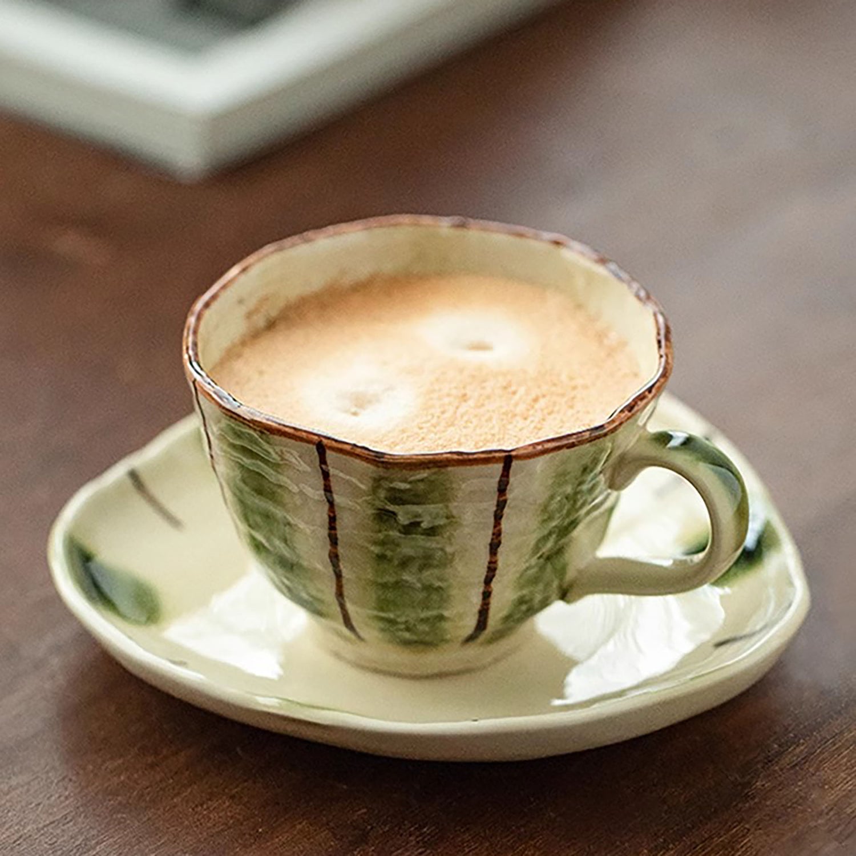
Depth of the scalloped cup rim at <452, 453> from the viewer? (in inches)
17

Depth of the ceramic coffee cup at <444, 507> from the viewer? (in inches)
17

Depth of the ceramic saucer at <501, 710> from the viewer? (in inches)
18

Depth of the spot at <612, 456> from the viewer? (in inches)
17

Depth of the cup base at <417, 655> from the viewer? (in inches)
18

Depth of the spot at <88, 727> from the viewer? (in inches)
18

